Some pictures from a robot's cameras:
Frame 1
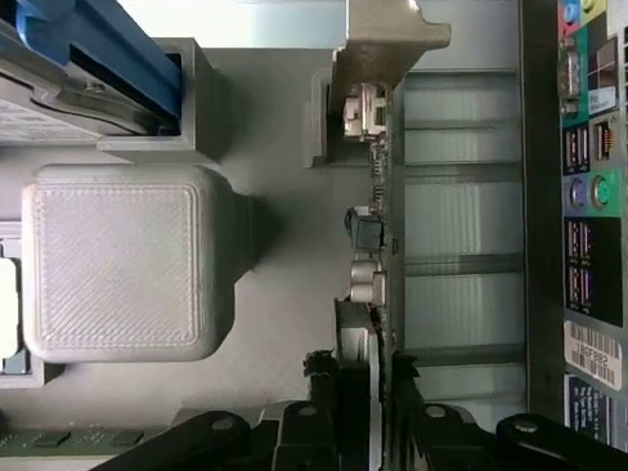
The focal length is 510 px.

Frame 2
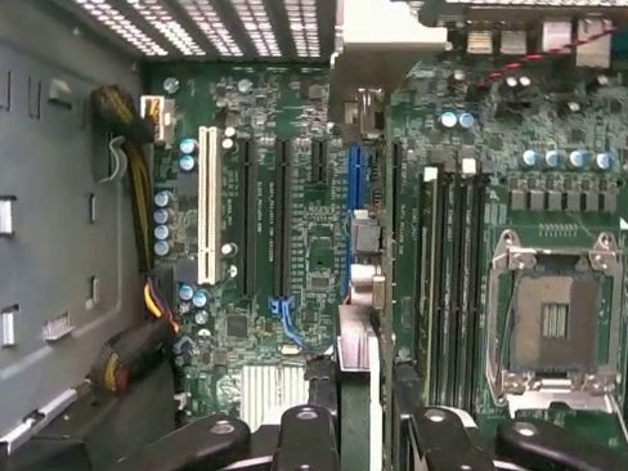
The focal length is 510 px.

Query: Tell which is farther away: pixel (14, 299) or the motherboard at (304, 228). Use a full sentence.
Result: In this photo, of pixel (14, 299) and the motherboard at (304, 228), the more distant one is the motherboard at (304, 228).
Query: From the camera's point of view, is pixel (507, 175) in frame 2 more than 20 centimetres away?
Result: Yes
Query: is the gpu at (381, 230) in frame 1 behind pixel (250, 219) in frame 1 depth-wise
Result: No
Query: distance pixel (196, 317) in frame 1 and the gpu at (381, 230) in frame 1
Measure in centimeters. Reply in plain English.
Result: Straight-line distance, pixel (196, 317) in frame 1 to the gpu at (381, 230) in frame 1: 7.8 centimetres.
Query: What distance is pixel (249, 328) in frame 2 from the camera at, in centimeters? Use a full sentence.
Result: Pixel (249, 328) in frame 2 is at a depth of 29.3 centimetres.
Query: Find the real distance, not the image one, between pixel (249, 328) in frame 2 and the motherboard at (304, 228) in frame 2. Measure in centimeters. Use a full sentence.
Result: The estimated distance from the motherboard at (304, 228) in frame 2 to pixel (249, 328) in frame 2 is 6.6 centimetres.
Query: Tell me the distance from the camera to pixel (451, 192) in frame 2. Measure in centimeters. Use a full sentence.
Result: Looking through the camera, pixel (451, 192) in frame 2 is about 28.2 centimetres away.
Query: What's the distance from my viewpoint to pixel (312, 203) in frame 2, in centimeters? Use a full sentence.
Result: The camera sees pixel (312, 203) in frame 2 at a depth of 28.7 centimetres.
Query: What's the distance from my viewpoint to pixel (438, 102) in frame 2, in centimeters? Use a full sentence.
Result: Pixel (438, 102) in frame 2 is at a depth of 28.0 centimetres.
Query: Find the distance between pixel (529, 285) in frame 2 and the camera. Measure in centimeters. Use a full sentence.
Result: The distance between the camera and pixel (529, 285) in frame 2 comes out to 28.4 centimetres.
